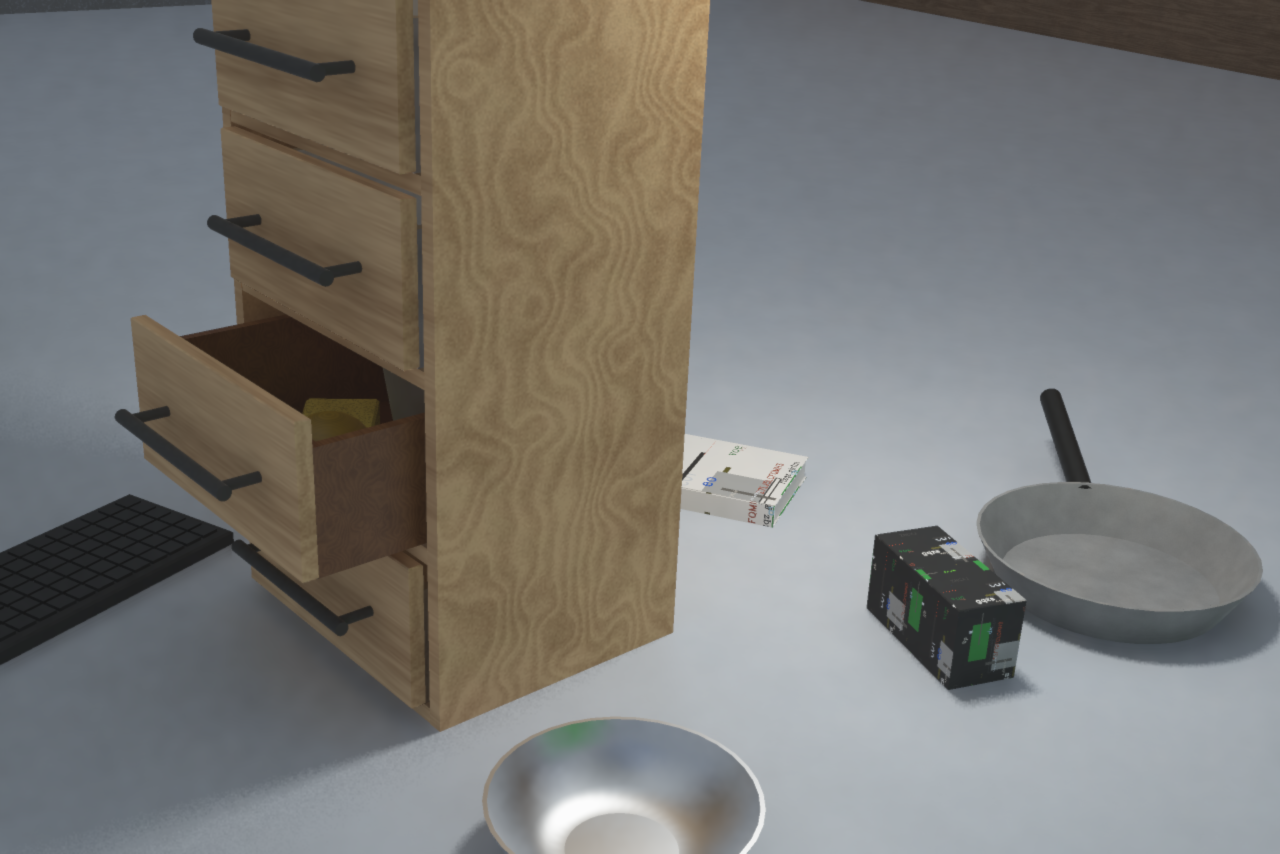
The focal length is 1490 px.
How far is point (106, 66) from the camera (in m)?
3.357
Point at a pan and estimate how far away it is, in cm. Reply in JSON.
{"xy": [1114, 553], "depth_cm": 136.6}
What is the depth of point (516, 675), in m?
1.108
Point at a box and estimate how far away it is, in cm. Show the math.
Location: (945, 606)
Edges: (873, 549), (1014, 668)
Size in the image = √((1014 − 873)² + (668 − 549)²) = 185 px
Actual size ≈ 14.9 cm
Depth = focal length × actual size / size in the image = 1490 × 14.9 / 185 = 120.0 cm
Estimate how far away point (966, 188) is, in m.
2.640
